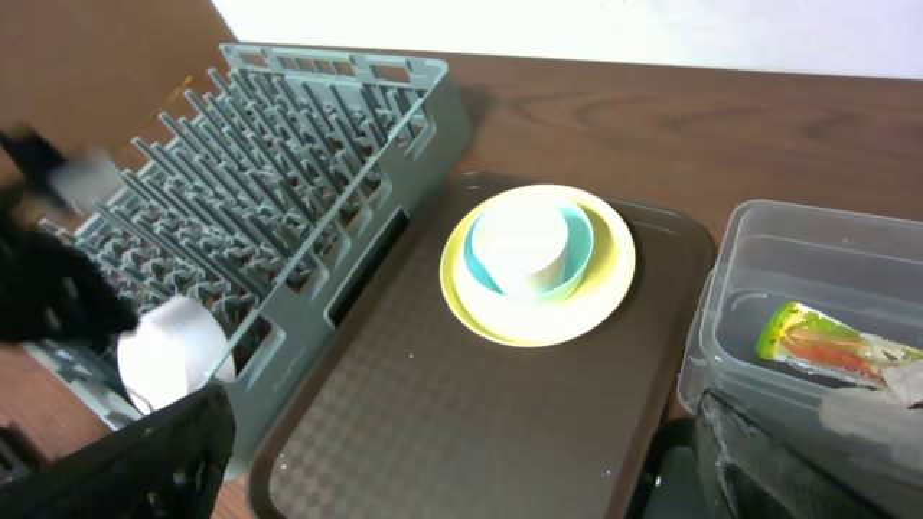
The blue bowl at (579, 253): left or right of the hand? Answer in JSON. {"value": "right"}
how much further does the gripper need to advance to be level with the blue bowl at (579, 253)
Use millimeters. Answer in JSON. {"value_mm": 295}
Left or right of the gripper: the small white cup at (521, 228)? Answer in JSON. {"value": "right"}
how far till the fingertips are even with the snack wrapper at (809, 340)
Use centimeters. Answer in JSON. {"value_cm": 20.9}
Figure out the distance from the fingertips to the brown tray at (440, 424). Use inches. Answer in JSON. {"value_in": 12.7}
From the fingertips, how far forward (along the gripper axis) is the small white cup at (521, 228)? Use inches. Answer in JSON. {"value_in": 11.2}
